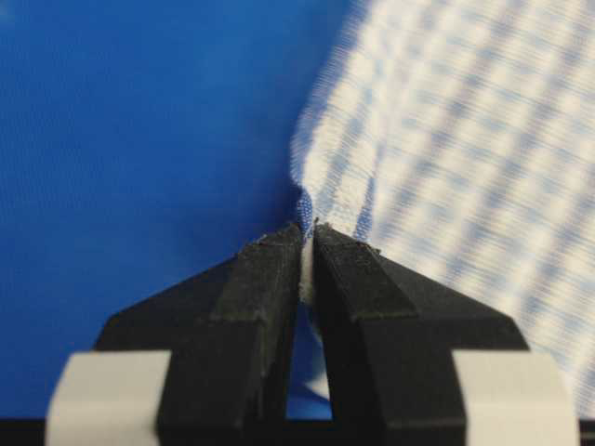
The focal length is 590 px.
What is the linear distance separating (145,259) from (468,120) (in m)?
0.111

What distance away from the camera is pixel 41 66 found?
208mm

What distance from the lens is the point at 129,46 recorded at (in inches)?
8.21

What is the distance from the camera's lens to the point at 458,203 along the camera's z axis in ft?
0.586

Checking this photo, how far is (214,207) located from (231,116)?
32 millimetres

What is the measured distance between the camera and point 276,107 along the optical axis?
0.197 meters

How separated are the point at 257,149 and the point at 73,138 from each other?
0.205 ft

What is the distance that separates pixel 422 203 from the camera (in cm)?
18.0

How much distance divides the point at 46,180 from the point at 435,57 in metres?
0.136

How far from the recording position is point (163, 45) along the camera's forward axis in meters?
0.208

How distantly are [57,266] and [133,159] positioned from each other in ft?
0.136

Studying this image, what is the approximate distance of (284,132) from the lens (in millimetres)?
194

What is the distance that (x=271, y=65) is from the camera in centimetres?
20.3

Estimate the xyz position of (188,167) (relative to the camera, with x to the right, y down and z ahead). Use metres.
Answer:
(-0.032, -0.017, 0.192)

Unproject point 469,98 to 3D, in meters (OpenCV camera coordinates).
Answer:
(0.059, -0.039, 0.193)

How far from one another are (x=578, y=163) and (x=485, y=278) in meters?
0.048

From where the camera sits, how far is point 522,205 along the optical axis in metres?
0.178

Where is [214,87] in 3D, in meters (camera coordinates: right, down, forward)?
(-0.025, -0.045, 0.201)
